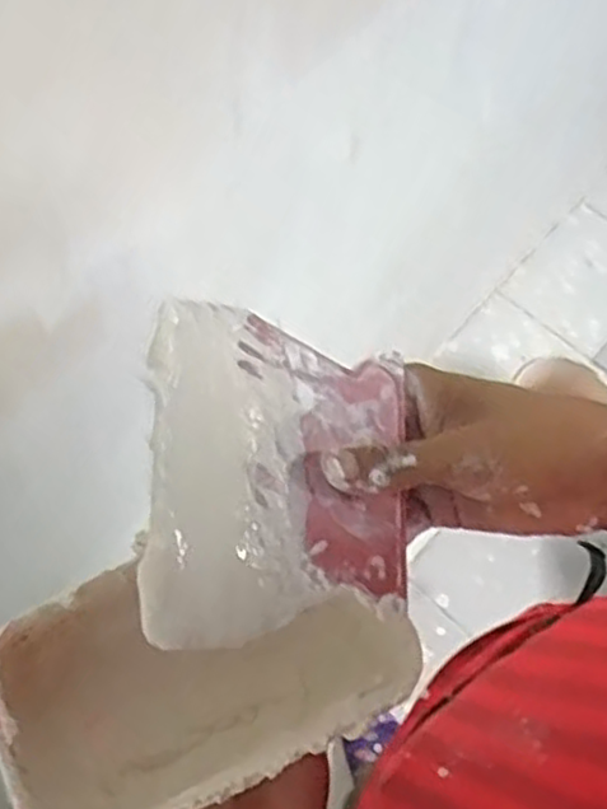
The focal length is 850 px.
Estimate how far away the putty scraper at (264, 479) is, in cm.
32.1
